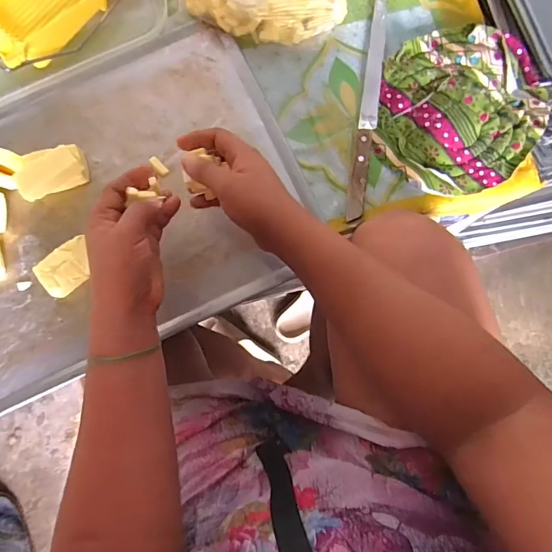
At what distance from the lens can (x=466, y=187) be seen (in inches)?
17.58

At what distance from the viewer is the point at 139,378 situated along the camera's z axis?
0.349 meters

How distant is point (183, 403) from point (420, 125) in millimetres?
411

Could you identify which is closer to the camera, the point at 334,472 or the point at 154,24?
the point at 334,472

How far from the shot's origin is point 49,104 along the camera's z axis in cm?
48.2

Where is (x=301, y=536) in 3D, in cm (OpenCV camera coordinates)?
(1.9, 19.5, 32.8)

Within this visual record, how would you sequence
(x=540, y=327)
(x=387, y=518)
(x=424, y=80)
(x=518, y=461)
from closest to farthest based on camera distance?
(x=518, y=461)
(x=387, y=518)
(x=424, y=80)
(x=540, y=327)

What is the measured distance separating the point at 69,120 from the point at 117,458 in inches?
14.85

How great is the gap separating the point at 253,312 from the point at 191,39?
33.26 inches

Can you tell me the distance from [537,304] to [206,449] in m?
1.127

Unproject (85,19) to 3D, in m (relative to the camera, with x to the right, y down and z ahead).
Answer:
(-0.224, -0.303, 0.480)

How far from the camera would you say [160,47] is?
491 mm

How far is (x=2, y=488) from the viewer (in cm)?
123.0

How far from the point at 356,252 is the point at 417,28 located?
32.9 centimetres

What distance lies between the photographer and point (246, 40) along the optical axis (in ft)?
1.590

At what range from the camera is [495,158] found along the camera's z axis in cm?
44.9

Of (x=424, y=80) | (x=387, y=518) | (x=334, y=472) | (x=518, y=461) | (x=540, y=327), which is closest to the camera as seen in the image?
(x=518, y=461)

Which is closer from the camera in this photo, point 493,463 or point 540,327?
point 493,463

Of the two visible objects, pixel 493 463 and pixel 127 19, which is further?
pixel 127 19

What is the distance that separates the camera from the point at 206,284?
46.8 cm

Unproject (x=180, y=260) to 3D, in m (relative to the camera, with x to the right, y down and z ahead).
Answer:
(-0.104, -0.018, 0.460)

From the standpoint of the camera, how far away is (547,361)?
3.848 feet

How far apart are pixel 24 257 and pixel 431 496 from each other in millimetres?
473
